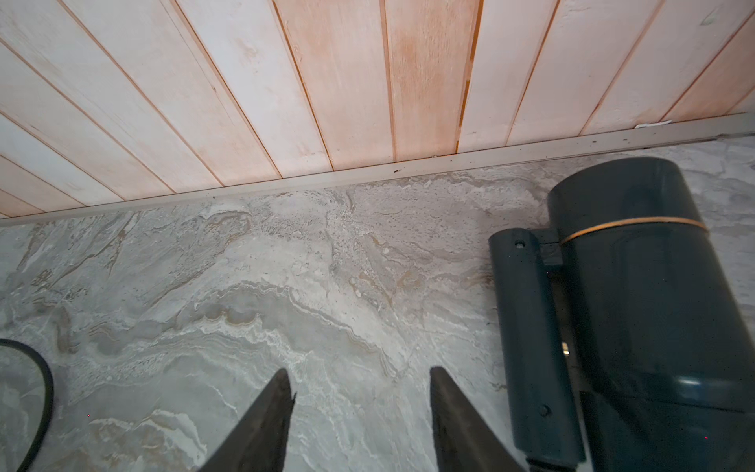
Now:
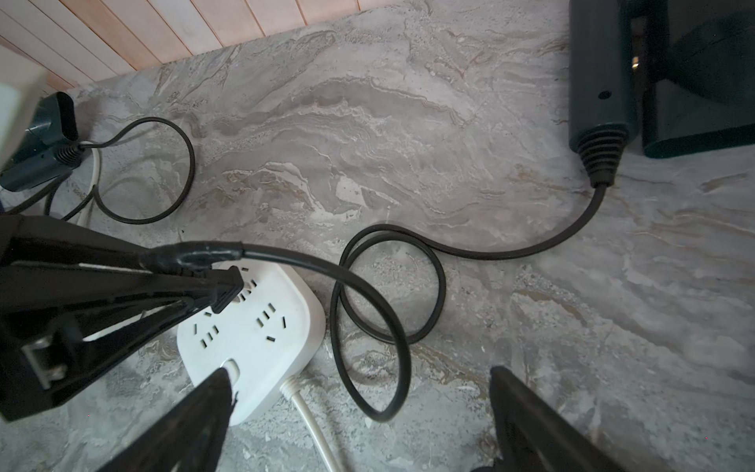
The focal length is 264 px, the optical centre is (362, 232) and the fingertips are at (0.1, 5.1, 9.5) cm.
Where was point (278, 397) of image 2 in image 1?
out of view
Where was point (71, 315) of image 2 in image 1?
out of view
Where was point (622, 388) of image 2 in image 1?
out of view
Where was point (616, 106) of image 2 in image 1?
[562, 438]
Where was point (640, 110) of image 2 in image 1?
[581, 419]
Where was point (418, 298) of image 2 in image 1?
out of view
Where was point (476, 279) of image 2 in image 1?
out of view
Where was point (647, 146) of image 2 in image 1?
out of view
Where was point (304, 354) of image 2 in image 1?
out of view
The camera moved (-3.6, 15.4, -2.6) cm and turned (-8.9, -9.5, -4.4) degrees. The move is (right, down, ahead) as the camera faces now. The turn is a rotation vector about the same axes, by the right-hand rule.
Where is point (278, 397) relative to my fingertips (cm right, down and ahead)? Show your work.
In image 1: out of view, so can't triangulate
Depth ≈ 18.6 cm
Right of the camera ≈ -5.9 cm
Down from the camera ≈ 10.8 cm
From the fingertips = (right, down, depth) - fingertips = (-5.9, 10.8, 18.6) - (0.1, 5.1, 9.5) = (-6.0, 5.7, 9.1) cm
Between the fingers? no
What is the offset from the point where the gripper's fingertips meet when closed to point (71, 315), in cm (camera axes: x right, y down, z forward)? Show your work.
In image 1: out of view, so can't triangulate
Depth ≈ 10.7 cm
Right of the camera ≈ -11.8 cm
Down from the camera ≈ 3.2 cm
From the fingertips = (right, down, depth) - fingertips = (-11.8, 3.2, 10.7) - (0.1, 5.1, 9.5) = (-11.9, -1.9, 1.2) cm
Between the fingers? no
